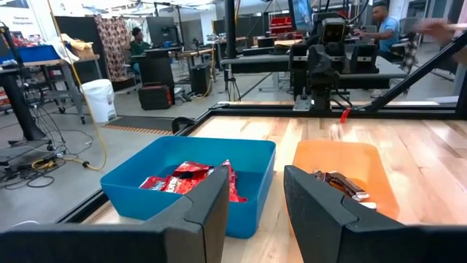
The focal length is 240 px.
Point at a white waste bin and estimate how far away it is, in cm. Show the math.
Location: (97, 100)
Opposite edges: (88, 105), (114, 97)
Apparent size = √((114 - 88)² + (105 - 97)²) = 27 px
Actual size ≈ 42.3 cm
Distance from the camera = focal length · actual size / apparent size = 240 · 42.3 / 27 = 376.0 cm
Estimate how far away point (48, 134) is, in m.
3.469
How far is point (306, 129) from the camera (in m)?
0.649
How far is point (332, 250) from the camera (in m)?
0.064
